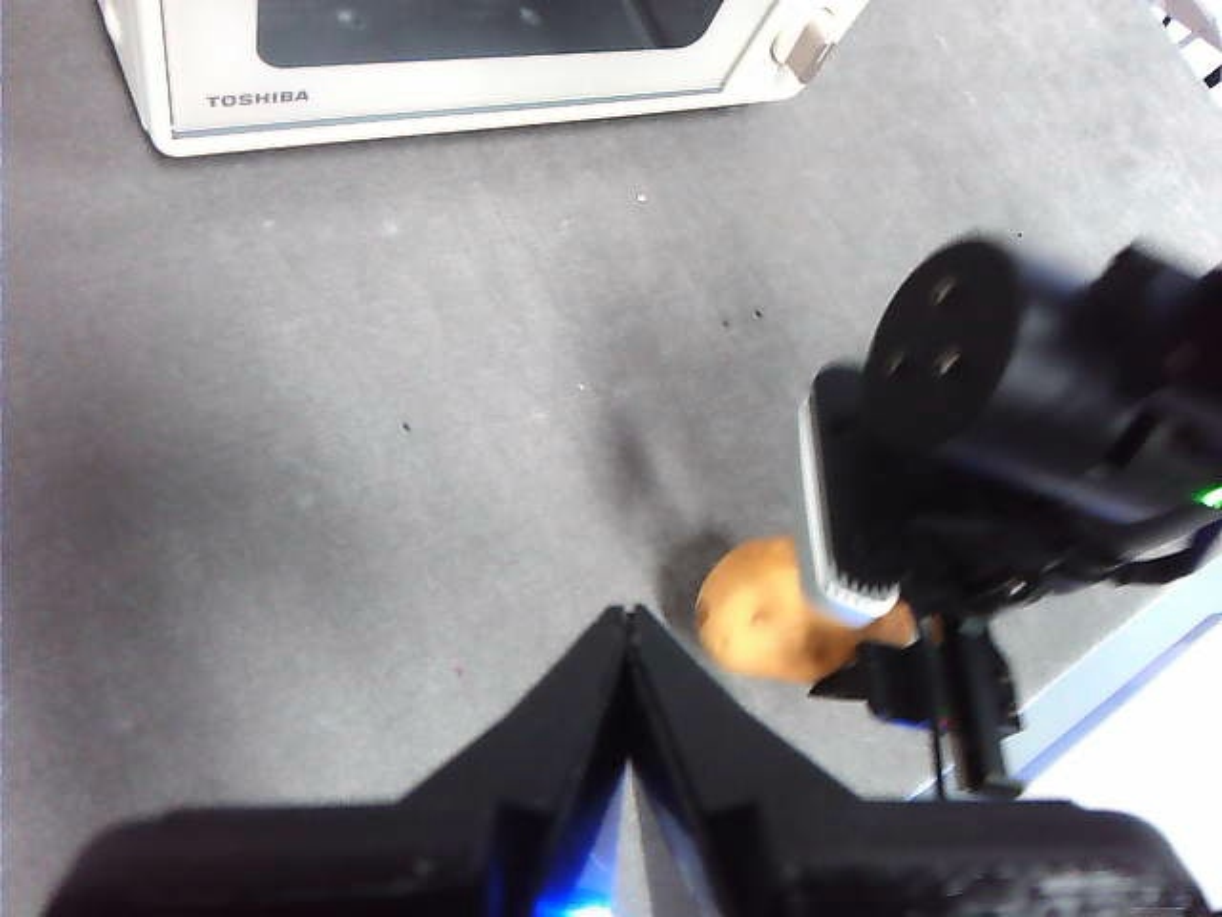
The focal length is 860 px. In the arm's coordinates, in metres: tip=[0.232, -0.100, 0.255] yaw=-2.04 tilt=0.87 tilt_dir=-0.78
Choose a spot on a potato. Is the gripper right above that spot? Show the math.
Potato: at (758, 608)
Going straight down, the gripper lands at: (409, 813)
Error right in the picture ≈ 0.128 m
Error up in the picture ≈ 0.076 m
Picture right, in the arm's axes = (cos(yaw), sin(yaw)) = (cos(-2.04), sin(-2.04)) = (-0.452, -0.892)
Picture up, in the arm's axes = (-sin(yaw), cos(yaw)) = (0.892, -0.452)
Move = error right * picture right + error up * picture up = 0.128 * (-0.452, -0.892) + 0.076 * (0.892, -0.452) = (0.010, -0.149) m
New position = tip + move = (0.232, -0.100) + (0.010, -0.149) = (0.242, -0.249) m
Distance to move = sqrt(0.010^2 + (-0.149)^2) = 0.149 m
Lined up (within 0.02 m)? 0.149 >= 0.02, so no
